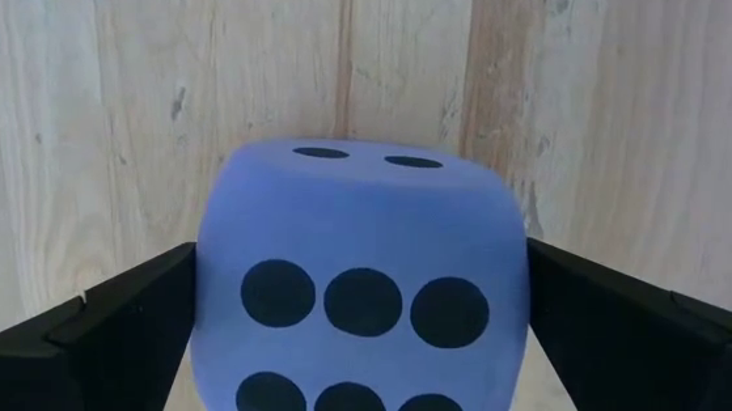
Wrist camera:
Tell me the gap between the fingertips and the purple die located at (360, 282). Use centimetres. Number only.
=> 2.0
